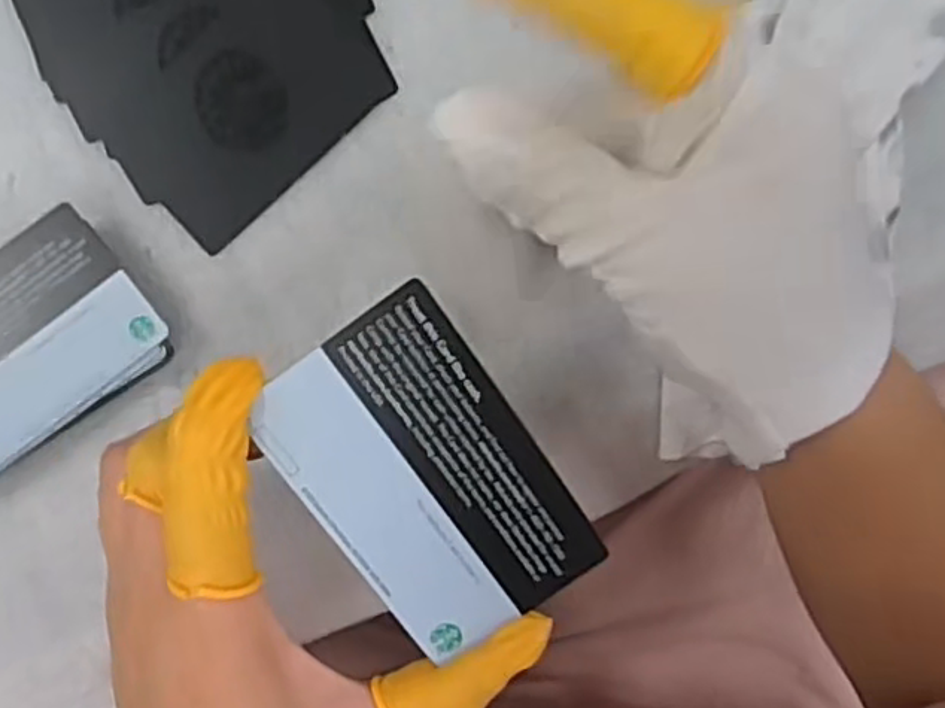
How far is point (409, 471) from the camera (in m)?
0.224
